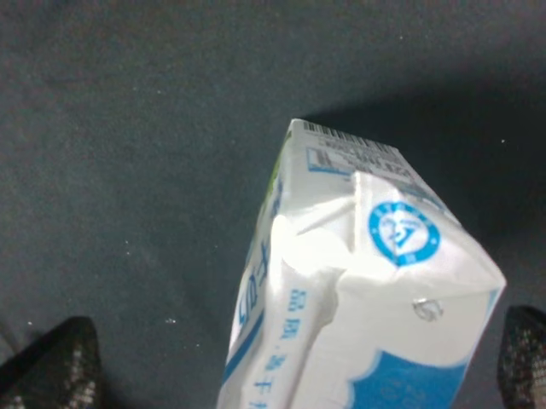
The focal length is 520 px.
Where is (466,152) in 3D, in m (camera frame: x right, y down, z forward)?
(0.071, -0.020, 0.193)

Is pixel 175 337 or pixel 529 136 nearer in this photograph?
pixel 529 136

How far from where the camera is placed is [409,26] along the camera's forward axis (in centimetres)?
18.2

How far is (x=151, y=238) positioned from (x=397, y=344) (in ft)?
0.45

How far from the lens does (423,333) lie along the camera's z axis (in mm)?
96

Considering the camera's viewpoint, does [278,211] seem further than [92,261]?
No

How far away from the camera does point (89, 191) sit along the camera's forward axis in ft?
0.68

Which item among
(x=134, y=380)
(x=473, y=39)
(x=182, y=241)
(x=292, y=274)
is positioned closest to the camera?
(x=292, y=274)

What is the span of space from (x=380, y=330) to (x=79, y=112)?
150 millimetres

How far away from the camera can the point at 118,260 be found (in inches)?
8.50

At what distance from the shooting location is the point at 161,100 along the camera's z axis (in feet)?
0.64

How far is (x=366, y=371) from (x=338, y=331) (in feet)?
0.03

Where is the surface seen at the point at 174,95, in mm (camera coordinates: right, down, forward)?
(-37, -41, 194)

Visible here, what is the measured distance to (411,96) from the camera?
189mm

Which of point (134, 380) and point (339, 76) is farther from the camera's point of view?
point (134, 380)

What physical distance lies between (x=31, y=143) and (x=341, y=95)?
0.12 metres

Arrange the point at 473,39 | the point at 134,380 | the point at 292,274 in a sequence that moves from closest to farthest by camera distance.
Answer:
1. the point at 292,274
2. the point at 473,39
3. the point at 134,380

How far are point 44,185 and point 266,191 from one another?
3.48 inches

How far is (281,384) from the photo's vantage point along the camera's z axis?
0.333 feet

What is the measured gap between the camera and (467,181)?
7.74 inches

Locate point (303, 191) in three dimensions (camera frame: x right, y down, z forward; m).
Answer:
(0.006, -0.003, 0.102)

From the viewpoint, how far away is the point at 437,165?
0.20 metres

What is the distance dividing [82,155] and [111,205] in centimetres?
2.2
